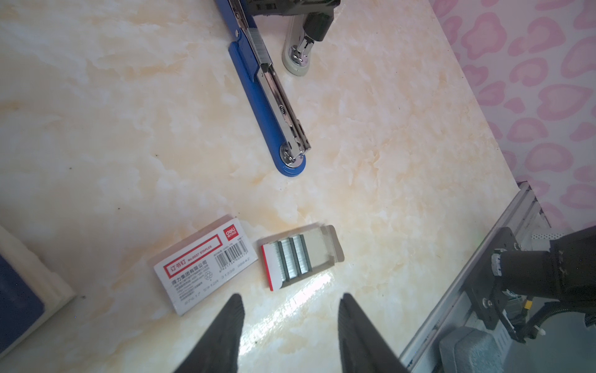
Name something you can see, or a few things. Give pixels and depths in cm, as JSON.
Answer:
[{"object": "staples", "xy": [292, 258], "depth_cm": 20.7}]

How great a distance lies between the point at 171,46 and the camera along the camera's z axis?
0.205 metres

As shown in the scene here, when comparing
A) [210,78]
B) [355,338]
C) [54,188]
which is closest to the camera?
[355,338]

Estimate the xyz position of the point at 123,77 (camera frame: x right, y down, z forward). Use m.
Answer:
(-0.144, -0.087, 0.180)

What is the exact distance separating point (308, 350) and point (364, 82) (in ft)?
1.115

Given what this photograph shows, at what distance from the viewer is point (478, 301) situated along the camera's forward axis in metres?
0.307

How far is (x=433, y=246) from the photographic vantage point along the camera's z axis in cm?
30.7

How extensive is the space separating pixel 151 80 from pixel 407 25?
50.5 centimetres

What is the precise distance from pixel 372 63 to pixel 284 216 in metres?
0.296

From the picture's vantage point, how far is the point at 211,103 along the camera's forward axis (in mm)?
211

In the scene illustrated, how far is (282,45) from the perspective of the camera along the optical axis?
0.893ft

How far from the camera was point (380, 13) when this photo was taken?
1.318 ft

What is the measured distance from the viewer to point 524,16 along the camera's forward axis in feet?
1.488

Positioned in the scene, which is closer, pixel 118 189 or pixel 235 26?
pixel 118 189

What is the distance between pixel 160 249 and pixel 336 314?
0.177 metres

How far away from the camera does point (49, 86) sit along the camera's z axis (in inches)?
6.18

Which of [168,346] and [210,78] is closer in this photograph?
[168,346]

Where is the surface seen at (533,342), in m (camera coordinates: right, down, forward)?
(0.412, 0.247, 0.352)
